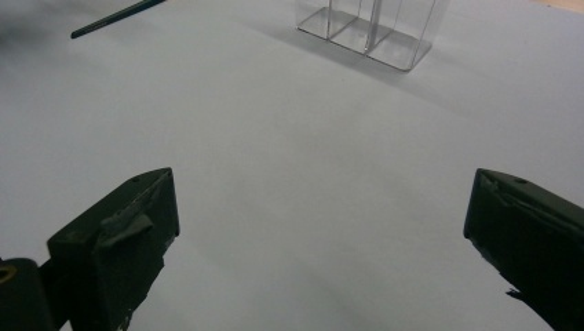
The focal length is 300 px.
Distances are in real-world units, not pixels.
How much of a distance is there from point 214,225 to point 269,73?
14.8 centimetres

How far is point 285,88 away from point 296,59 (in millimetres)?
42

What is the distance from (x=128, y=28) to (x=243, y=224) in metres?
0.268

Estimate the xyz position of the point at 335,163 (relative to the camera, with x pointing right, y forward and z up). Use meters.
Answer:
(0.030, 0.208, 0.001)

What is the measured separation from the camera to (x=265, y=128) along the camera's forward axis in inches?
8.98

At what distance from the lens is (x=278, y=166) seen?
0.207 m

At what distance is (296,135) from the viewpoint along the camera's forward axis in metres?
0.223

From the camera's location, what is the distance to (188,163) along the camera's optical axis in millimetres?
210

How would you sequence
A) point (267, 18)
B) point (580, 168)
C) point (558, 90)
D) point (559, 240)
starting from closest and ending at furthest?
point (559, 240) → point (580, 168) → point (558, 90) → point (267, 18)

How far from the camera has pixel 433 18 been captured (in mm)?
237

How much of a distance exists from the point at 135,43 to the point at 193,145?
0.522 feet

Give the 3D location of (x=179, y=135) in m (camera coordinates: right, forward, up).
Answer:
(-0.084, 0.226, 0.022)

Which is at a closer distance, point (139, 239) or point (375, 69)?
point (139, 239)

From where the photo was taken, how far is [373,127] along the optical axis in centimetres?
22.6

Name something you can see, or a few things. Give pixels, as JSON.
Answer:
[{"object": "clear box", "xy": [372, 35]}]

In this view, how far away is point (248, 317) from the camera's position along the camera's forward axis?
0.152 m

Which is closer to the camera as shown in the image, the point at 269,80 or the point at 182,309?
the point at 182,309

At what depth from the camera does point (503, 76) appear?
0.259 metres
